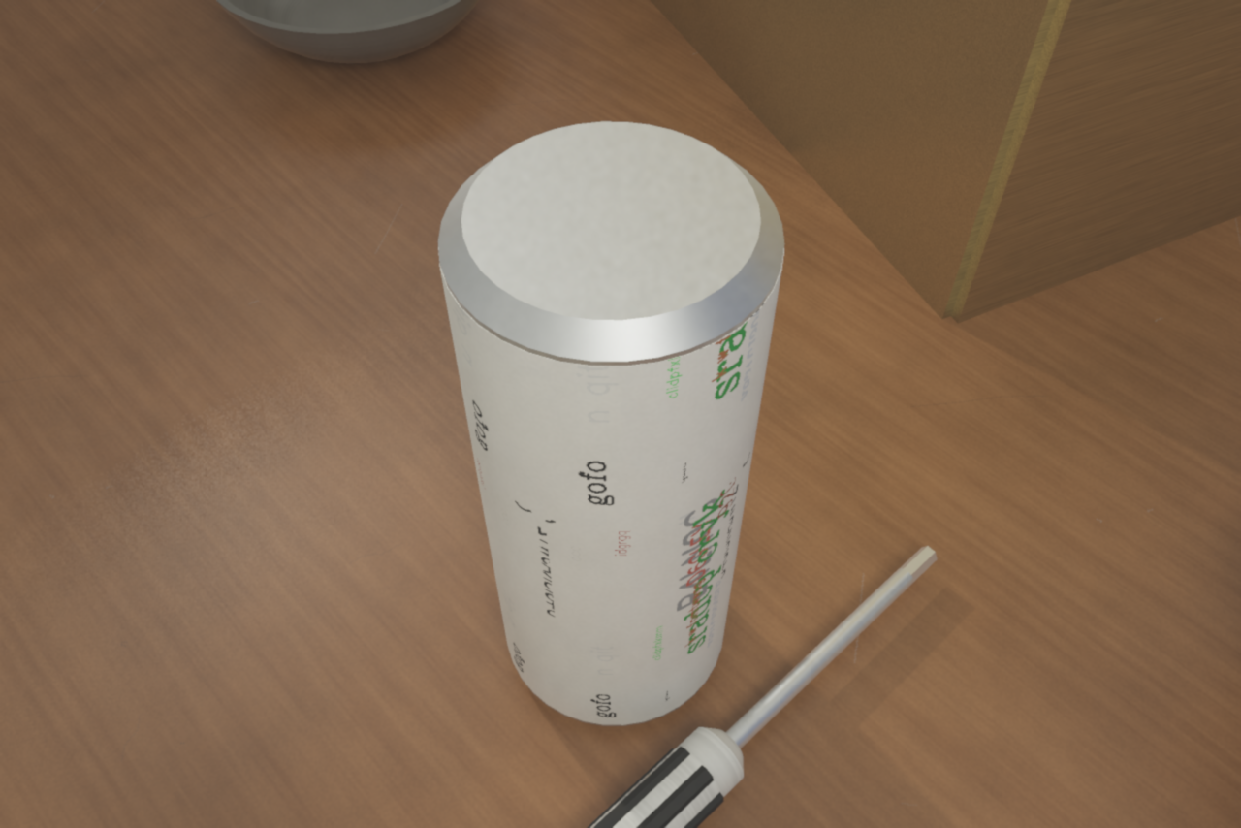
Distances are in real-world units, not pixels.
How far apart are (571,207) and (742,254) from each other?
0.027 meters

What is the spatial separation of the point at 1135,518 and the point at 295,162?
0.965 feet

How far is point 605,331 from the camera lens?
148 mm

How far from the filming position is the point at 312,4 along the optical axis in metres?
0.439

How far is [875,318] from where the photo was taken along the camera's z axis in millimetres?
333

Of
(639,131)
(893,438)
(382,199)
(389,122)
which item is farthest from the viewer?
(389,122)

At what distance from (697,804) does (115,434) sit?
0.634 ft

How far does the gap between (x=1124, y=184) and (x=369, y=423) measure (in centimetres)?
23.1

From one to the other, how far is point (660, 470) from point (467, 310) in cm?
4.0

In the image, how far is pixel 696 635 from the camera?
8.88 inches

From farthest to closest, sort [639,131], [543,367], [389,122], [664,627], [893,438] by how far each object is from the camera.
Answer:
[389,122], [893,438], [664,627], [639,131], [543,367]

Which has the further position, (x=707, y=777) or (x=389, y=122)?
(x=389, y=122)

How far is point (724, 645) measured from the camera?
0.264 meters

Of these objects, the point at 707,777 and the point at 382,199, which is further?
the point at 382,199

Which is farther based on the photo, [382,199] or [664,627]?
[382,199]

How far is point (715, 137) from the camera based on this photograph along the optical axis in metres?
0.390

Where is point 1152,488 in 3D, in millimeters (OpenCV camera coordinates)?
(145, 20, 293)

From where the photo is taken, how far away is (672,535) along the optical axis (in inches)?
7.37

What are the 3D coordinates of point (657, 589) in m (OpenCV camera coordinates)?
(0.007, 0.033, 0.200)

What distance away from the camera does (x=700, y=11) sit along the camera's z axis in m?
0.410

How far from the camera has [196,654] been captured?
0.861 feet

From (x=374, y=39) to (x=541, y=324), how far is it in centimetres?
27.5

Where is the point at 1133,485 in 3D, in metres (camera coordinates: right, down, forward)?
(0.140, 0.019, 0.294)
